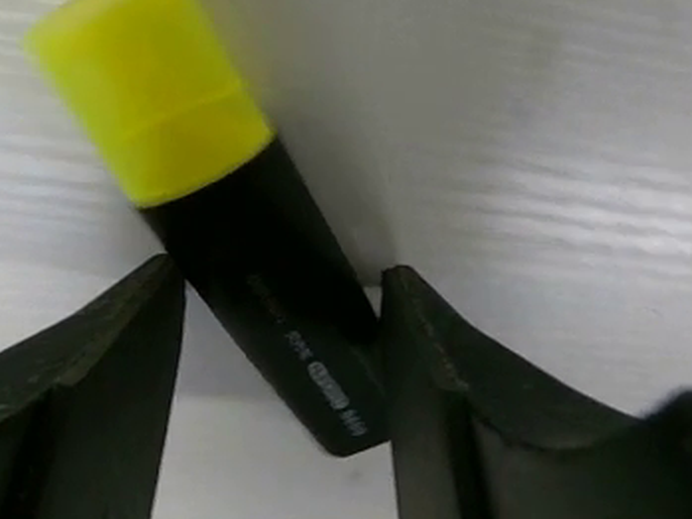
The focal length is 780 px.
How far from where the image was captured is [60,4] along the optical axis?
11.8 cm

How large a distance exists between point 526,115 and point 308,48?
0.04 metres

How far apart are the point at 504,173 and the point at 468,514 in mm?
83

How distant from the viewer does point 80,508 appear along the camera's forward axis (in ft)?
0.30

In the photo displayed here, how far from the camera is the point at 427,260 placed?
0.15 meters

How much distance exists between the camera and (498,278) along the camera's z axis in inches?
6.11

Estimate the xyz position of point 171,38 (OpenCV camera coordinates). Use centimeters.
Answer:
(-2.5, -3.2, 11.0)

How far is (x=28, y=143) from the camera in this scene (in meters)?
0.13

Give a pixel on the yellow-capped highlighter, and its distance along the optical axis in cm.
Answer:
[238, 226], 12.7 cm

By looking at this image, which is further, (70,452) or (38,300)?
(38,300)

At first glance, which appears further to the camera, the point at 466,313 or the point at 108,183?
the point at 466,313

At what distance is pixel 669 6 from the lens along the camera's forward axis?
0.13m

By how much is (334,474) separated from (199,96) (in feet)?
0.34

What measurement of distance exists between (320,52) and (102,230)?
0.05 m

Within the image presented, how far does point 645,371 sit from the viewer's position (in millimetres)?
173

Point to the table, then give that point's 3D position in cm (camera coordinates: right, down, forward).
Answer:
(627, 103), at (4.9, -2.7, 13.6)

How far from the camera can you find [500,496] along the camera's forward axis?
0.197 feet

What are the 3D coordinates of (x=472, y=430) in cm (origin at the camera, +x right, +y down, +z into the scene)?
(1.1, 1.5, 7.3)

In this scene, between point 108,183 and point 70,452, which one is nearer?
point 70,452
